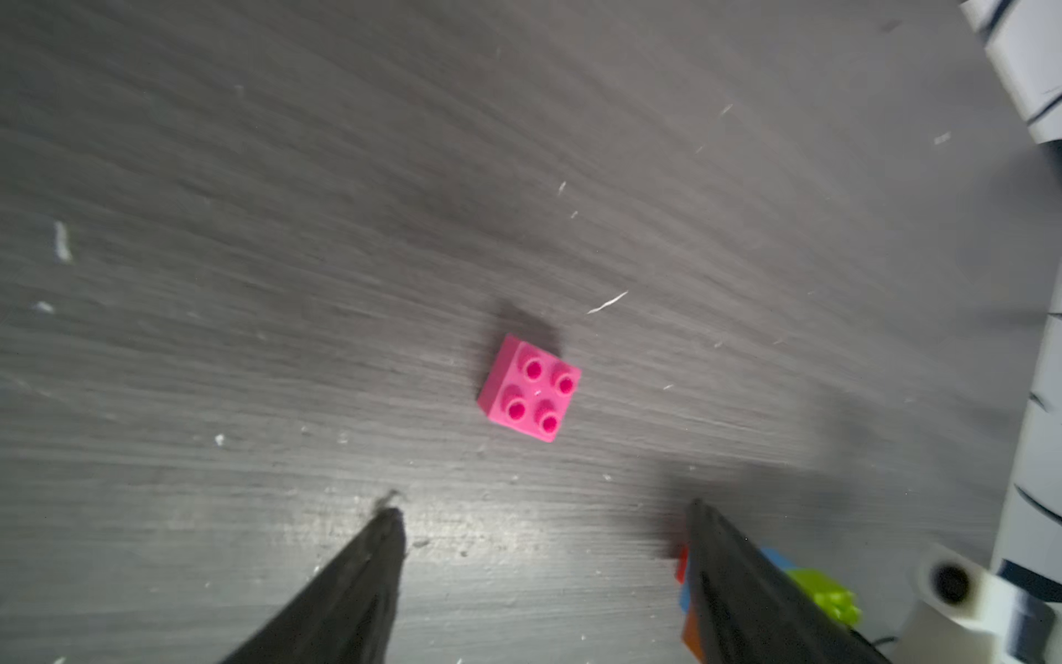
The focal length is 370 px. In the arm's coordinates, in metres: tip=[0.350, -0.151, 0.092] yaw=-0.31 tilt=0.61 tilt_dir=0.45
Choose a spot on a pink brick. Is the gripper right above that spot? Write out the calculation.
Pink brick: pixel (527, 392)
Going straight down, the gripper lands at: (464, 434)
Gap right in the picture ≈ 0.021 m
Gap up in the picture ≈ 0.019 m
Picture right, in the arm's axes = (cos(yaw), sin(yaw)) = (cos(-0.31), sin(-0.31)) = (0.952, -0.305)
Picture up, in the arm's axes = (-sin(yaw), cos(yaw)) = (0.305, 0.952)
Move = gap right × picture right + gap up × picture up = 0.021 × (0.952, -0.305) + 0.019 × (0.305, 0.952) = (0.026, 0.012) m
Goal = tip + move = (0.350, -0.151) + (0.026, 0.012) = (0.376, -0.139) m
Distance to move = √(0.026² + 0.012²) = 0.029 m
Lined up (within 0.02 m)? 0.029 ≥ 0.02, so no
